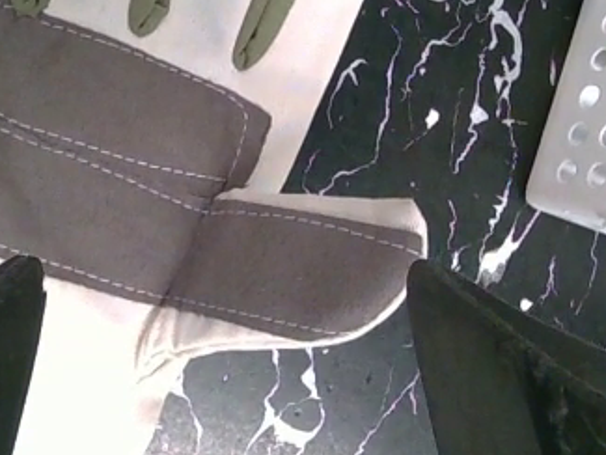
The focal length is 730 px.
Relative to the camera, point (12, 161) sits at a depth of 21 centimeters.
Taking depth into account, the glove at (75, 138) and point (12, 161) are 2 centimeters apart.
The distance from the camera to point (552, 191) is 29 centimeters.
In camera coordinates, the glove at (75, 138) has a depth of 22 centimeters.
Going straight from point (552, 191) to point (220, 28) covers 14 centimeters.
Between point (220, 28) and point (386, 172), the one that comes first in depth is point (220, 28).
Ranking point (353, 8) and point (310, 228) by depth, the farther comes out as point (353, 8).
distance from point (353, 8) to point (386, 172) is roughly 6 centimeters
